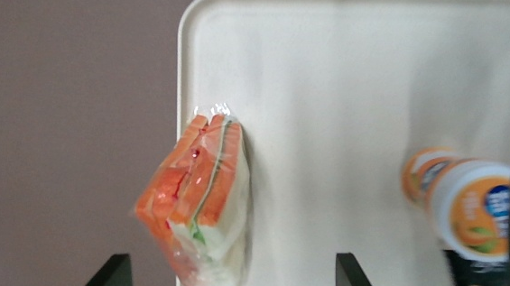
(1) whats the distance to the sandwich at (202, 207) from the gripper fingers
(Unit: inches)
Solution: 1.7
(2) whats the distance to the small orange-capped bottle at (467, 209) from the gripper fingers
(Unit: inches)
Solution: 4.9
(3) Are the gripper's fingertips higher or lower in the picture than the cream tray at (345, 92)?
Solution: lower
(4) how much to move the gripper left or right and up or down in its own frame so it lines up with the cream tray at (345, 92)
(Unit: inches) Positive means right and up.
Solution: 3.0, 2.9
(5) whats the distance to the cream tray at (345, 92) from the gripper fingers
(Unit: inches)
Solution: 6.3
